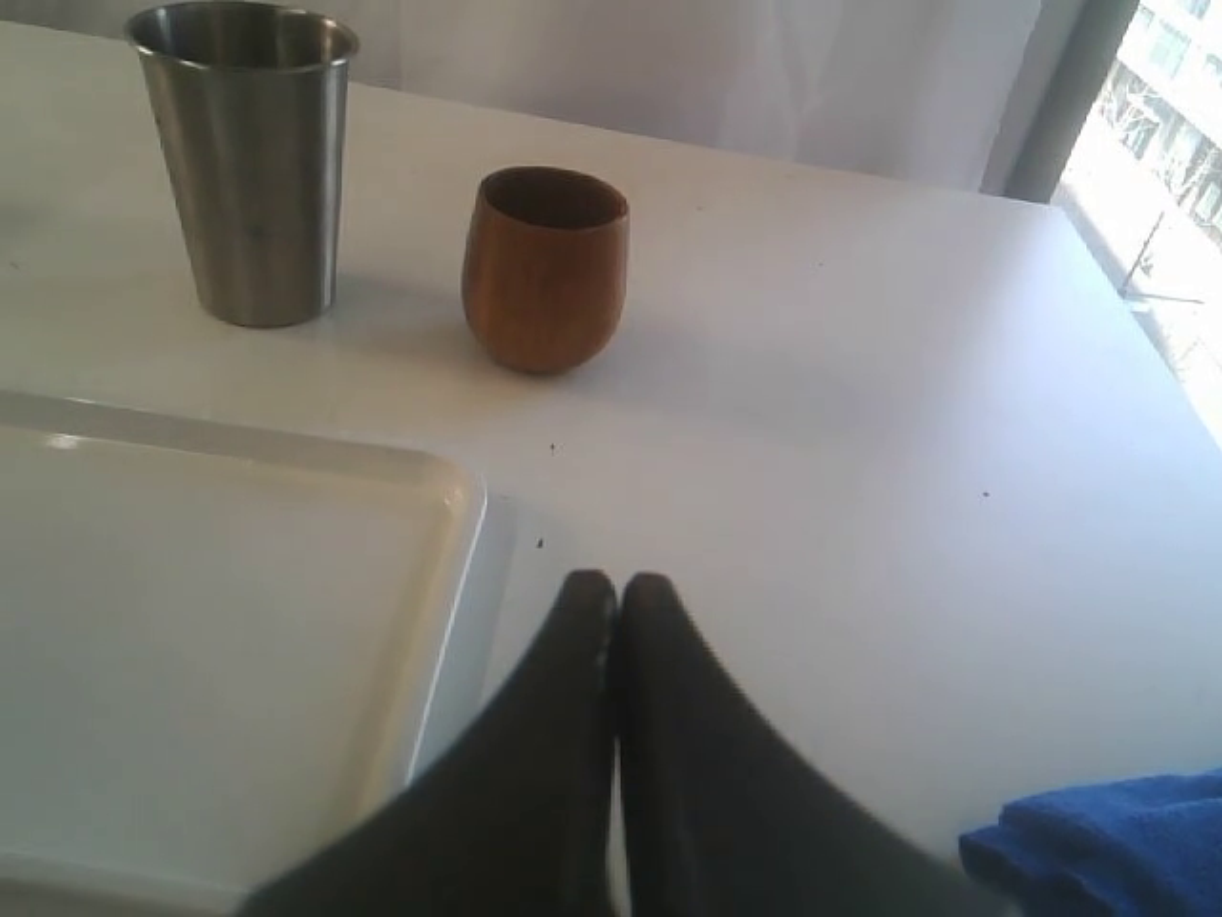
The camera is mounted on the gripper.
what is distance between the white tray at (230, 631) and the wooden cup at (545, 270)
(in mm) As the crow flies, the white tray to the wooden cup is 185 millimetres.
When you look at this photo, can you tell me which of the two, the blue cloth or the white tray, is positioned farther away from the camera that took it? Between the white tray and the blue cloth, the one that lies farther from the camera is the white tray.
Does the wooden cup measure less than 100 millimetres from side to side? Yep
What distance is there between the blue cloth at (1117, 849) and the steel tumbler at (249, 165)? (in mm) A straight line from the blue cloth to the steel tumbler would be 372 millimetres long.
